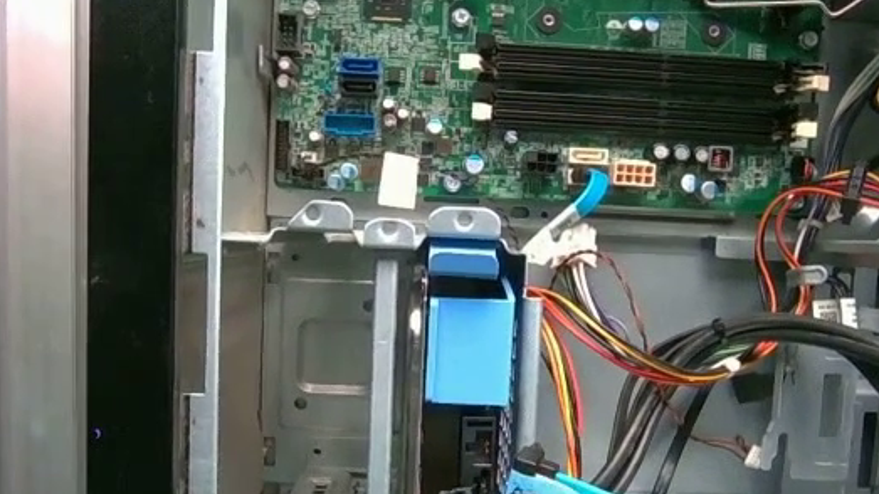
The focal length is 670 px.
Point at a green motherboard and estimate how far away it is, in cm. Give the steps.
Pixel: (503, 27)
Edge pixels: (278, 25), (816, 47)
Size in the image = sqrt((816 - 278)^2 + (47 - 25)^2) = 538 px
True size: about 24.0 cm
Distance = focal length * true size / size in the image = 670 * 24.0 / 538 = 29.9 cm
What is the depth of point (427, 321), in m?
0.16
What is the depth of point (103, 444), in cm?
14.4
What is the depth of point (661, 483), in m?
0.31
